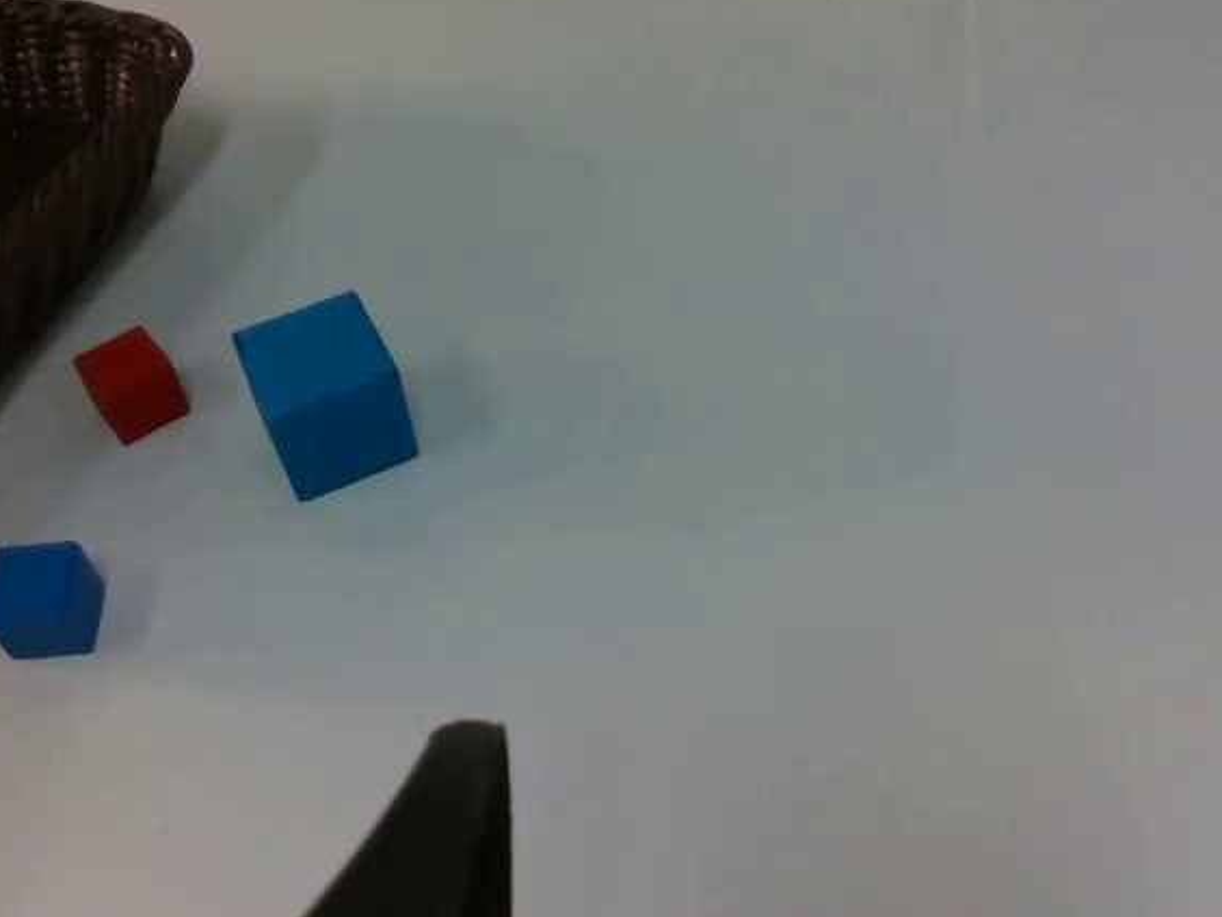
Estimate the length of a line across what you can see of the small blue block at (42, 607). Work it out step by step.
Real size ≈ 3.8 cm
Endpoints: (37, 546), (46, 656)
Apparent size = √((46 - 37)² + (656 - 546)²) = 110 px
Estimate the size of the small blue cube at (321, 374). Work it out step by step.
Real size ≈ 6.6 cm
Endpoints: (296, 312), (362, 476)
Apparent size = √((362 - 296)² + (476 - 312)²) = 177 px
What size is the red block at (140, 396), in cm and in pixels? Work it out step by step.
Real size ≈ 3.8 cm
Endpoints: (110, 341), (157, 428)
Apparent size = √((157 - 110)² + (428 - 341)²) = 99 px
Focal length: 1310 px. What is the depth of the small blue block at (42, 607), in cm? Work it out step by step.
Distance from the camera = focal length · real size / apparent size = 1310 · 3.8 / 110 = 45.3 cm
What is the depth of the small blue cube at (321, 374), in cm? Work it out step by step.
Distance from the camera = focal length · real size / apparent size = 1310 · 6.6 / 177 = 48.8 cm
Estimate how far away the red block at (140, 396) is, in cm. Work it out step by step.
Distance from the camera = focal length · real size / apparent size = 1310 · 3.8 / 99 = 50.3 cm
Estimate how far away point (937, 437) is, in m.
0.500
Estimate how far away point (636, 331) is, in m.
0.546
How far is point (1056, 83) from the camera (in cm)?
64.0
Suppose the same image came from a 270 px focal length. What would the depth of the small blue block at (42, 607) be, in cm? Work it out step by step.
Distance from the camera = focal length · real size / apparent size = 270 · 3.8 / 110 = 9.3 cm
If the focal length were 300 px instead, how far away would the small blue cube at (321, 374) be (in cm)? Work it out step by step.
Distance from the camera = focal length · real size / apparent size = 300 · 6.6 / 177 = 11.2 cm
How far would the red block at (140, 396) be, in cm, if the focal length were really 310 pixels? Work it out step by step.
Distance from the camera = focal length · real size / apparent size = 310 · 3.8 / 99 = 11.9 cm
